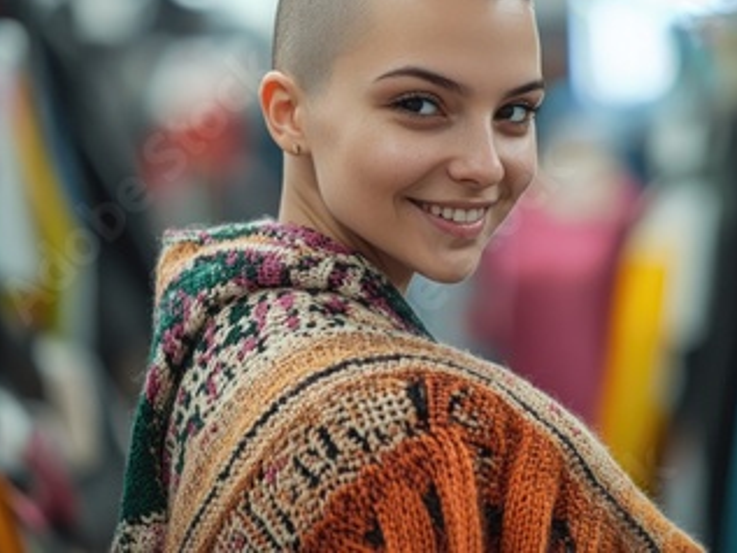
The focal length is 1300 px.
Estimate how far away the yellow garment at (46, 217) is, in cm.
184.6
